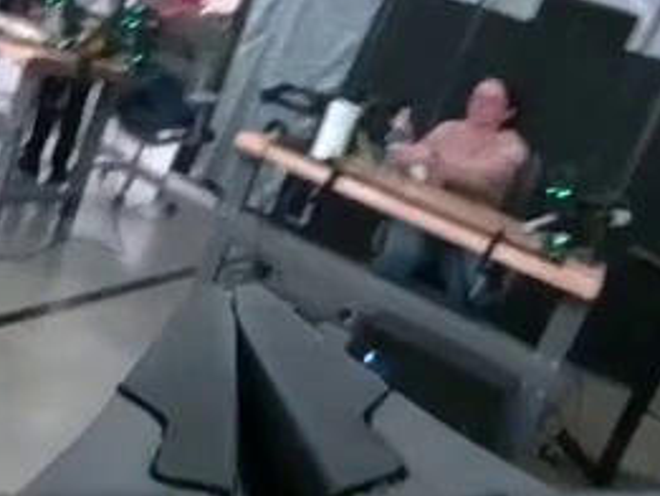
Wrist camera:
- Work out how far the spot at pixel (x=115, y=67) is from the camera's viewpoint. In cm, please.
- 341.4 centimetres
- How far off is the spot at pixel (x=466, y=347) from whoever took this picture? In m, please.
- 2.646 metres
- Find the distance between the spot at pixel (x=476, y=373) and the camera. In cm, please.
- 253.0 centimetres
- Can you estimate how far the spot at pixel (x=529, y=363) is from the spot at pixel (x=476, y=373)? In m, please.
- 0.217 metres
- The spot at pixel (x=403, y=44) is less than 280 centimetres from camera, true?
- No
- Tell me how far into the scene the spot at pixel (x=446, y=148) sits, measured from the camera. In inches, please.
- 125.8 inches
